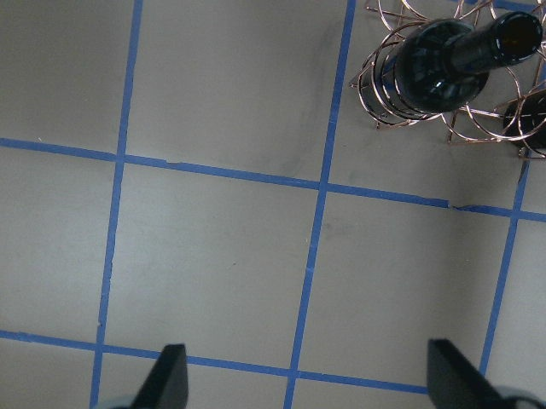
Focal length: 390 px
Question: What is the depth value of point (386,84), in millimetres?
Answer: 341 mm.

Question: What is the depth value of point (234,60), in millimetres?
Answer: 459 mm.

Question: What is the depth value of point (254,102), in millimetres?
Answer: 464 mm.

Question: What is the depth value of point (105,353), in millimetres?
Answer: 491 mm.

